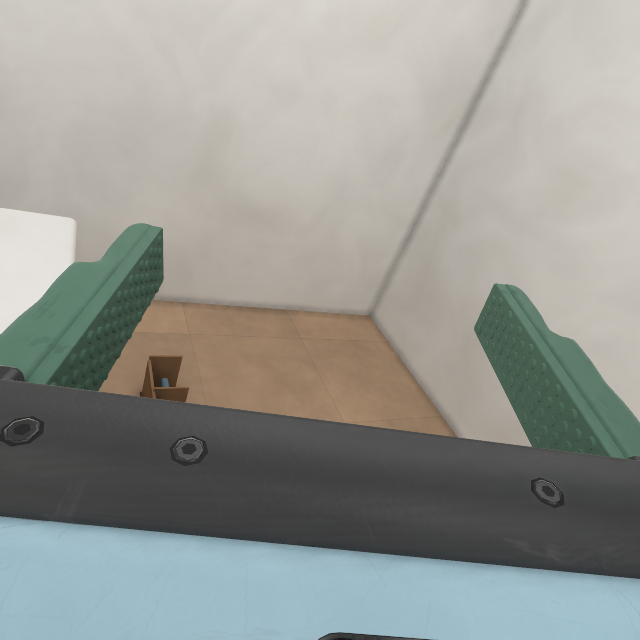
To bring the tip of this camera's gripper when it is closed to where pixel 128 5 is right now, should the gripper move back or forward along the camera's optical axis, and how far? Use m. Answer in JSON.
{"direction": "forward", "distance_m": 1.117}

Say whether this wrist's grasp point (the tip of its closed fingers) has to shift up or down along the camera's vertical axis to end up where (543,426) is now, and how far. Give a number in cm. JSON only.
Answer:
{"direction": "down", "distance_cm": 4.0}

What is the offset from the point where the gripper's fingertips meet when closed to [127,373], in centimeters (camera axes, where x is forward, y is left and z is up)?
(135.9, 65.5, -19.4)

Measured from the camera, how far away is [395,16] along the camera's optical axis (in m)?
1.545

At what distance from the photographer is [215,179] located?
1.667 m

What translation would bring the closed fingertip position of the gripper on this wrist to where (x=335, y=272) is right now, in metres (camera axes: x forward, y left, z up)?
(2.006, -0.072, 0.216)

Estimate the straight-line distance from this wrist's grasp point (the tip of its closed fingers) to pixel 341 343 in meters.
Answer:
1.969

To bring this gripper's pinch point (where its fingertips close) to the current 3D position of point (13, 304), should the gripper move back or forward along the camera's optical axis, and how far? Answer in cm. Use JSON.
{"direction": "forward", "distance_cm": 39.4}

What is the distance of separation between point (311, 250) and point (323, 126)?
53.8 cm

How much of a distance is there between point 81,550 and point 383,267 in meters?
2.252

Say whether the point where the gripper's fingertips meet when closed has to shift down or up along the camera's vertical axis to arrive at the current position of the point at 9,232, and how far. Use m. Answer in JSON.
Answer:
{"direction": "up", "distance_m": 0.117}

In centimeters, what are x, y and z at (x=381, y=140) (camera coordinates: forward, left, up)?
(181.5, -25.0, 73.0)

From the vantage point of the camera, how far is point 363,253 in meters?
2.148

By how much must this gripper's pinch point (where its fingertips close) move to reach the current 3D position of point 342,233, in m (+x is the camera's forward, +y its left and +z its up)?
(1.878, -0.099, 0.380)

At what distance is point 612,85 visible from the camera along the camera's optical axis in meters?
1.380

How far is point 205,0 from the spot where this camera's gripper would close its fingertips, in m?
1.540

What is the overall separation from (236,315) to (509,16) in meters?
1.603

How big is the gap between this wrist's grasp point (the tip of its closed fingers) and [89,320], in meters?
0.078

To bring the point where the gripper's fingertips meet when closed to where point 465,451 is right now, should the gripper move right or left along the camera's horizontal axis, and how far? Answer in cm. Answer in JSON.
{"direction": "right", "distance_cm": 1.9}

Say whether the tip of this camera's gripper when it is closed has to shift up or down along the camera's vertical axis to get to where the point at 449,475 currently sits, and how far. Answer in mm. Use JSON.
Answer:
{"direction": "down", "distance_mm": 35}
